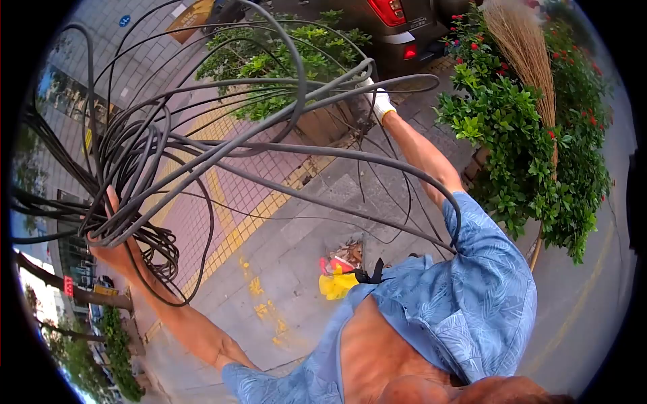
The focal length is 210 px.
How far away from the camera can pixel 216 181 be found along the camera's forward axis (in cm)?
251.5

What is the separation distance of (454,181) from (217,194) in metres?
2.637

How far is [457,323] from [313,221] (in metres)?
1.714

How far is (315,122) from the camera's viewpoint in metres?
1.776

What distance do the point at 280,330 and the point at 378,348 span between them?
1872mm

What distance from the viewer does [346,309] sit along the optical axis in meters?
0.370

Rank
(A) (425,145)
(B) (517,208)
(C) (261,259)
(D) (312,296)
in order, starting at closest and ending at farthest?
(A) (425,145) < (B) (517,208) < (D) (312,296) < (C) (261,259)

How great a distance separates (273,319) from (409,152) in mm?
1921

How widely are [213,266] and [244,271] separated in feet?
1.925

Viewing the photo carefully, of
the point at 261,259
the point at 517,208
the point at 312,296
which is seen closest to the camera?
the point at 517,208

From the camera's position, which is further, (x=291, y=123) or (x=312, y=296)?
(x=312, y=296)

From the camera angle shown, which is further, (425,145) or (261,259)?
(261,259)

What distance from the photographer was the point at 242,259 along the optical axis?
6.469ft

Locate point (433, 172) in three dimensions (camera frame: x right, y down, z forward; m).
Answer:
(0.214, -0.060, 0.381)

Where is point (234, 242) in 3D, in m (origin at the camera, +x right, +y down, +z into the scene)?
(-1.043, 0.450, 2.109)

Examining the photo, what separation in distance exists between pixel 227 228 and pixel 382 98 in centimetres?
221.3

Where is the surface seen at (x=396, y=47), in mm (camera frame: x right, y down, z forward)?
(518, -1165, 1183)

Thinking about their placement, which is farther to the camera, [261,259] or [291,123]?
[261,259]

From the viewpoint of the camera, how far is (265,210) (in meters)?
1.978

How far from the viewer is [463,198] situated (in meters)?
0.291

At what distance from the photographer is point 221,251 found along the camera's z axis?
2139 mm

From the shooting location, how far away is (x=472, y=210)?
268 mm

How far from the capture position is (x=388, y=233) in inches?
61.75
